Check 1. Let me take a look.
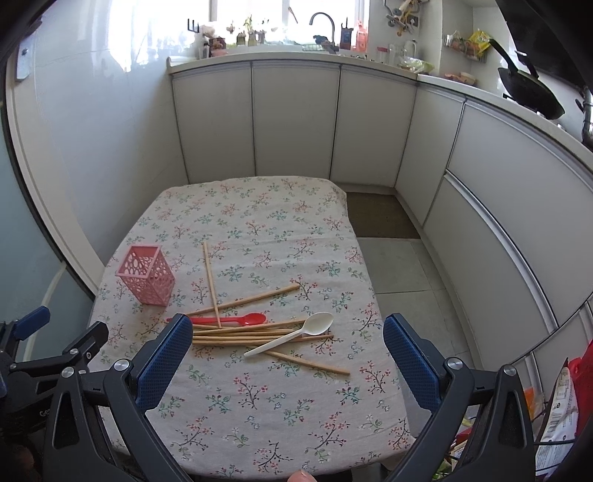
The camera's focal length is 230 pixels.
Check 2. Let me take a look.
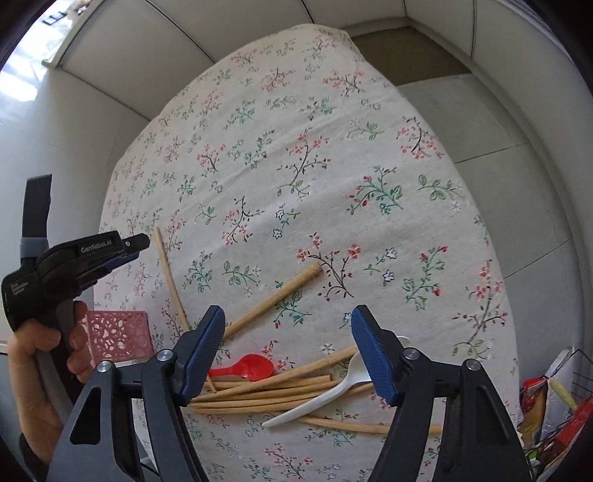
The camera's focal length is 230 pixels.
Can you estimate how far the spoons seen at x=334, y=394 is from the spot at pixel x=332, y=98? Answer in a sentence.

A straight line from the spot at pixel x=332, y=98 to the spoons seen at x=334, y=394 would be 11.7 inches long.

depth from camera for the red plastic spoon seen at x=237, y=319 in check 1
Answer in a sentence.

Relative to the camera, the red plastic spoon seen at x=237, y=319 in check 1 sits at a depth of 15.1 inches.

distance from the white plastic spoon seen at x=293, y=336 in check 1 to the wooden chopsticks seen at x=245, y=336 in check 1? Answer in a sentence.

Measured point to point, the white plastic spoon seen at x=293, y=336 in check 1 and the wooden chopsticks seen at x=245, y=336 in check 1 are 3.2 inches apart.

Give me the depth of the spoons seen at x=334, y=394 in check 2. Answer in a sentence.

The spoons seen at x=334, y=394 in check 2 is at a depth of 6.1 inches.

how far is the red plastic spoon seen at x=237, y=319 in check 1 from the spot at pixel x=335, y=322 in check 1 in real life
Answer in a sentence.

The actual distance between the spot at pixel x=335, y=322 in check 1 and the red plastic spoon seen at x=237, y=319 in check 1 is close to 6.9 inches.

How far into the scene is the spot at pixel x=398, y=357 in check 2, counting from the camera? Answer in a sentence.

The spot at pixel x=398, y=357 in check 2 lies at roughly 2.8 inches from the camera.

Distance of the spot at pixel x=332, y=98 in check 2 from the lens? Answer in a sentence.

The camera depth at the spot at pixel x=332, y=98 in check 2 is 8.5 inches.

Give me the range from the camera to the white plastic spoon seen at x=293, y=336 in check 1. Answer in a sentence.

The white plastic spoon seen at x=293, y=336 in check 1 appears at a camera distance of 14.0 inches.

